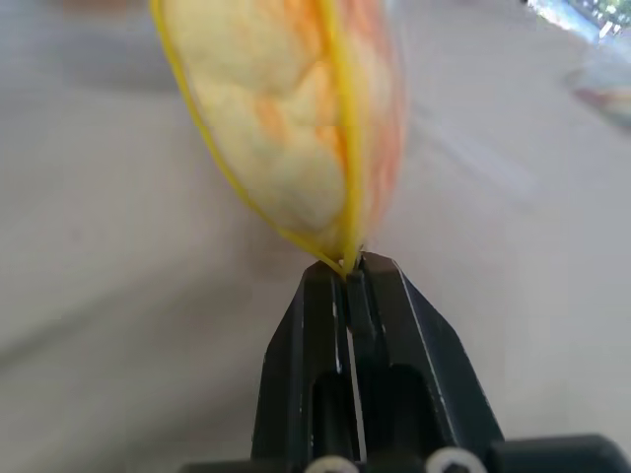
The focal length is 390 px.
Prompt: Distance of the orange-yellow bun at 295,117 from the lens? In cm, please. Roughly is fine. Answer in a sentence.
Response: I'd estimate 7 cm.

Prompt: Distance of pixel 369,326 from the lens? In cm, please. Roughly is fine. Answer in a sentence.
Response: I'd estimate 7 cm.

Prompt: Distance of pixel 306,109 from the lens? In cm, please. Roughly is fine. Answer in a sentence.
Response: I'd estimate 7 cm.

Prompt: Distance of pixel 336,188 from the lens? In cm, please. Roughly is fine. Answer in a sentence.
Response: I'd estimate 7 cm.

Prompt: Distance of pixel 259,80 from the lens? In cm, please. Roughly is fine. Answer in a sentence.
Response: I'd estimate 7 cm.

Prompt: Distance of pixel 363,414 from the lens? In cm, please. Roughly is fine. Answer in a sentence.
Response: I'd estimate 7 cm.

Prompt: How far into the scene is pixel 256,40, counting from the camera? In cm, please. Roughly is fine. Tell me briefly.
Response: Maybe 6 cm.

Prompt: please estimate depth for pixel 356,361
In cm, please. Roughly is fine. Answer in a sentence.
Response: The camera is 7 cm from pixel 356,361.

